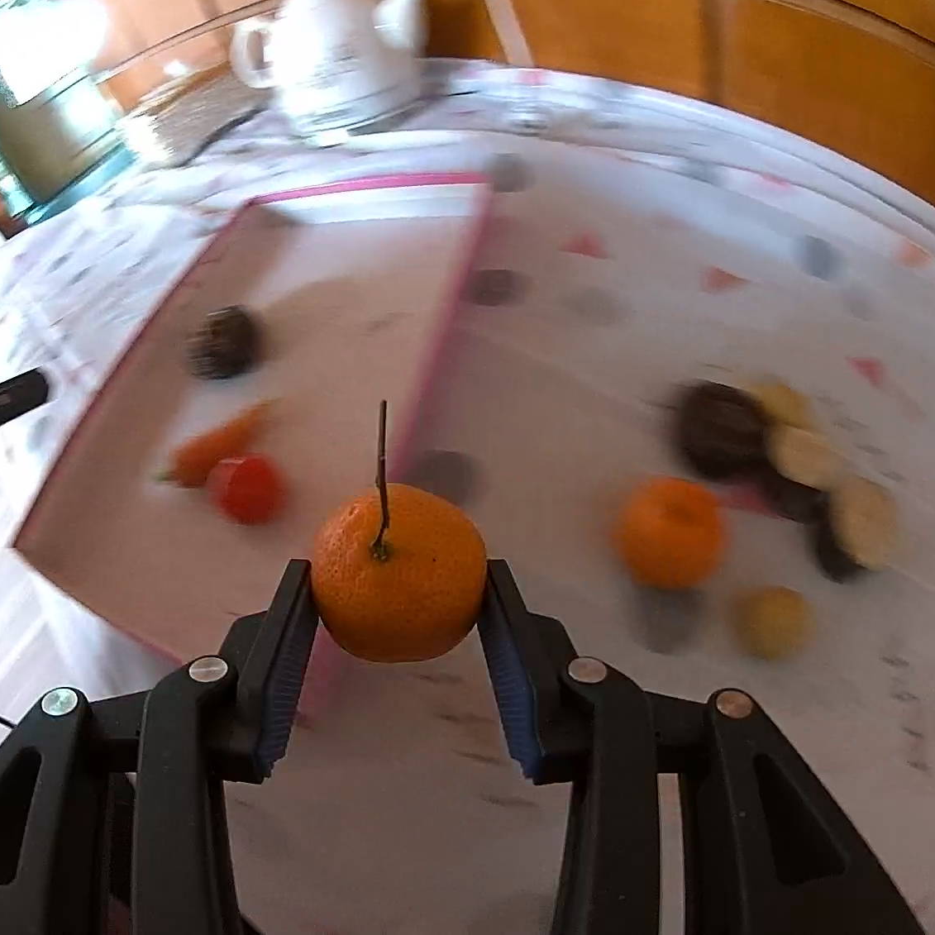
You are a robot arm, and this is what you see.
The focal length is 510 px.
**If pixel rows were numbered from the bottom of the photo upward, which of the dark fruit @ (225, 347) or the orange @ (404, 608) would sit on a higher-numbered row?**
the dark fruit

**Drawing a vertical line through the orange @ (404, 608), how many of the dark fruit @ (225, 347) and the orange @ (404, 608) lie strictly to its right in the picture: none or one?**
none

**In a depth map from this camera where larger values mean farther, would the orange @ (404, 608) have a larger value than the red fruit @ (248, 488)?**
no

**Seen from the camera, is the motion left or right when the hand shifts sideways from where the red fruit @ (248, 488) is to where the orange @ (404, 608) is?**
right

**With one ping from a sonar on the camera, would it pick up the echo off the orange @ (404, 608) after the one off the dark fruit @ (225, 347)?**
no

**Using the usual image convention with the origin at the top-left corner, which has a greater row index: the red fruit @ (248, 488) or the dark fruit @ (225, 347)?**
the red fruit

